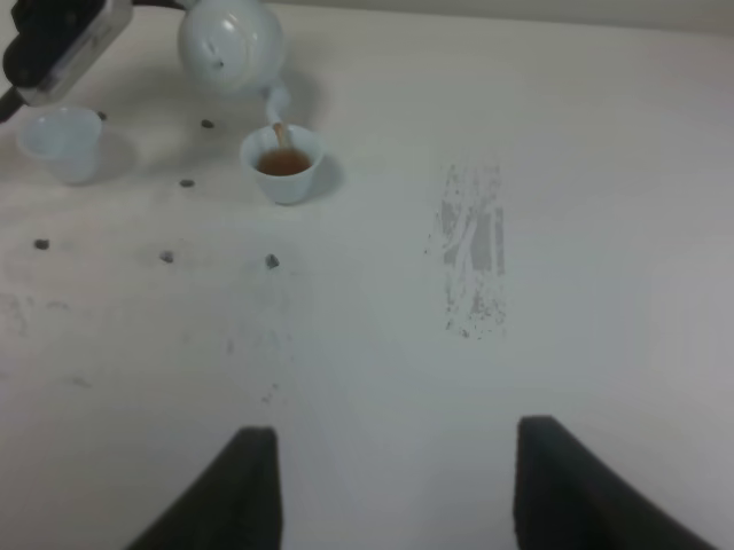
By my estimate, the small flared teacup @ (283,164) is 50.7 centimetres from the camera.
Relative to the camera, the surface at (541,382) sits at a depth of 42.6 centimetres.
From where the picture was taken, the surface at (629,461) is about 39.4 centimetres away.
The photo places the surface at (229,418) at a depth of 40.0 centimetres.
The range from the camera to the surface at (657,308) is 46.9 centimetres.
